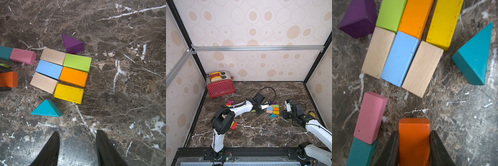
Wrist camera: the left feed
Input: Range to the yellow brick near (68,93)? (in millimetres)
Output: 195 millimetres
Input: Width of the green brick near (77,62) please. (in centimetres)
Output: 3.1 centimetres
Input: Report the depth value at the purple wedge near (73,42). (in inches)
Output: 8.1 inches
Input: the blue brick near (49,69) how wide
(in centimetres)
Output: 3.0 centimetres
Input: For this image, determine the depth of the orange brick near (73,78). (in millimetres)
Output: 201 millimetres
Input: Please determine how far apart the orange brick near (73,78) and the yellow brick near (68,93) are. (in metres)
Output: 0.033 metres
